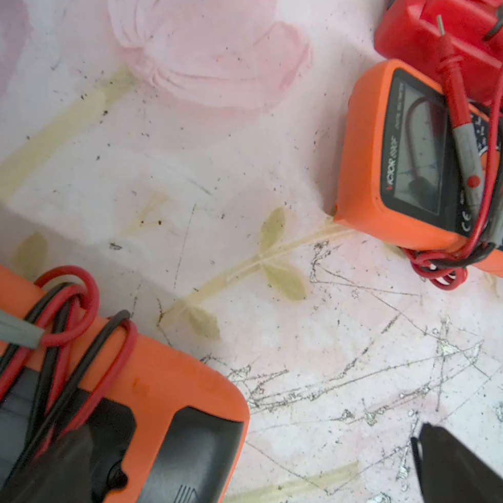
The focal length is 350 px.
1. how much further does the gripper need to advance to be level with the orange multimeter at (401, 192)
Approx. 9.9 centimetres
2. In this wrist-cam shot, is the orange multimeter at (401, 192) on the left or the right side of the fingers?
Right
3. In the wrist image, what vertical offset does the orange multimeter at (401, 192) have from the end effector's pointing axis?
Up 3.7 centimetres
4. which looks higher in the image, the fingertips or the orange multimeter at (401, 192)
The orange multimeter at (401, 192)
